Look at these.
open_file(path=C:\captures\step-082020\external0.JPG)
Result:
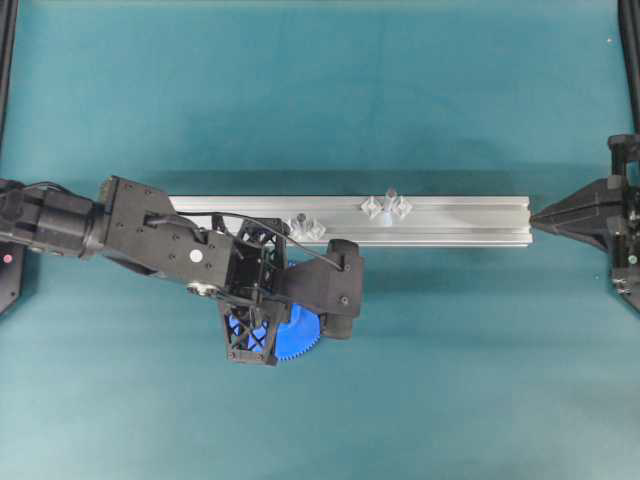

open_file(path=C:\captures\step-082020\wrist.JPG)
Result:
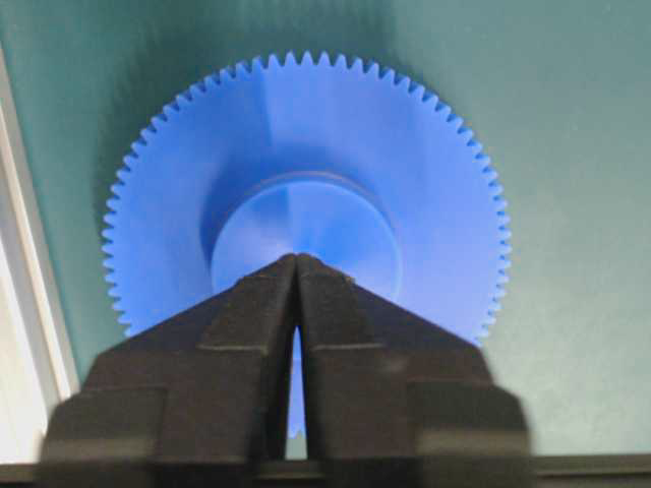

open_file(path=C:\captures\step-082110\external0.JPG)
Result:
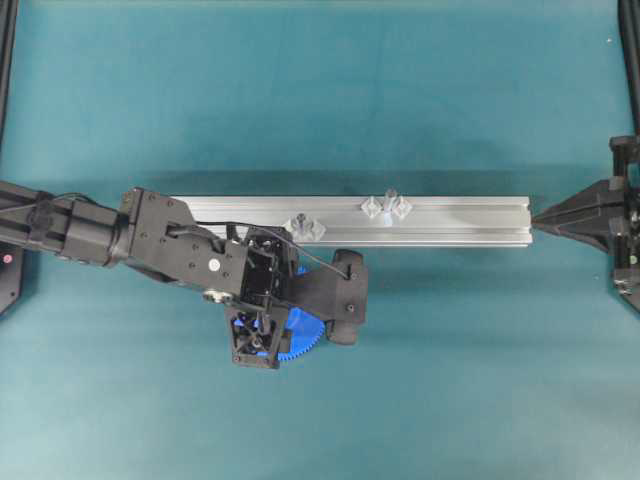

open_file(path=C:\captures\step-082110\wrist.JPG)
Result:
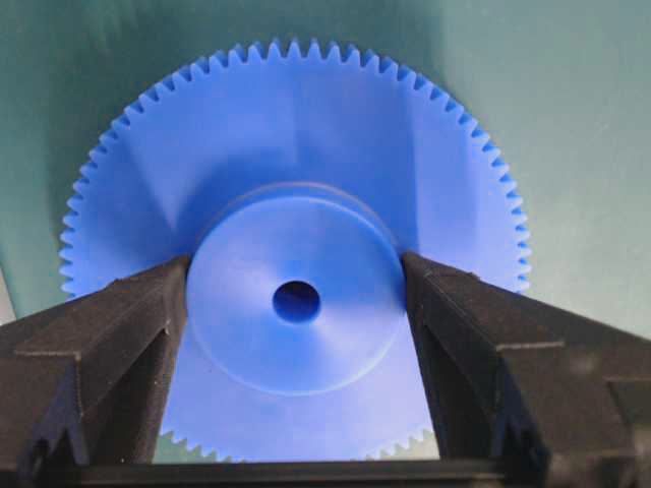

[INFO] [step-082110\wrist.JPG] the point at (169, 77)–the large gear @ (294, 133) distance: 33 mm
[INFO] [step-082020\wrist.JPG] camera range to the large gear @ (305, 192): 185 mm
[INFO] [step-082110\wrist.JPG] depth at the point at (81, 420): 102 mm
